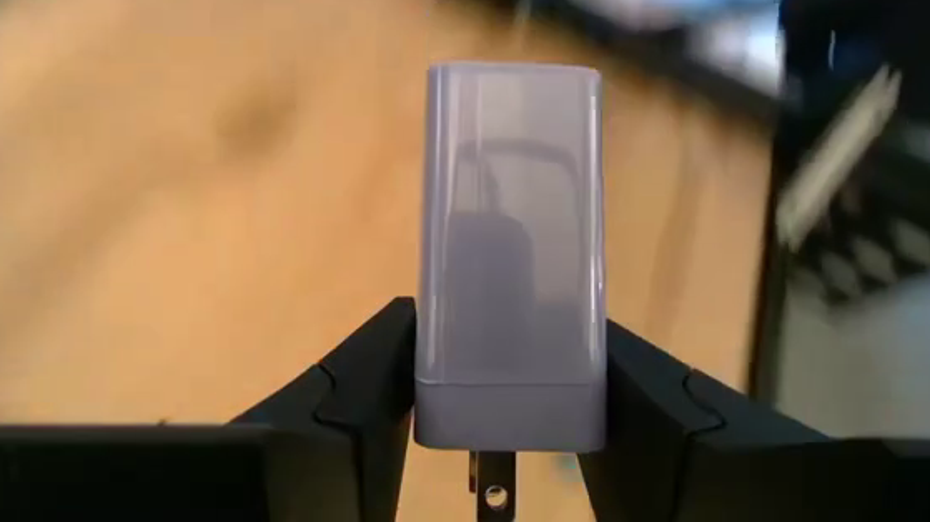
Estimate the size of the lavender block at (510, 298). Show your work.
True size ~ 5.7 cm
Edges: (510, 64), (510, 451)
Apparent size = 451 - 64 = 387 px
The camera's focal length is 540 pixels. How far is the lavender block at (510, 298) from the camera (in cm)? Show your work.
Depth = focal length * true size / apparent size = 540 * 5.7 / 387 = 8.0 cm
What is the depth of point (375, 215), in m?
0.441
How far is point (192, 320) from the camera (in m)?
0.370
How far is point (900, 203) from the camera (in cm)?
53.0
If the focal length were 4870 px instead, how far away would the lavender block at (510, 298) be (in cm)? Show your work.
Depth = focal length * true size / apparent size = 4870 * 5.7 / 387 = 71.7 cm
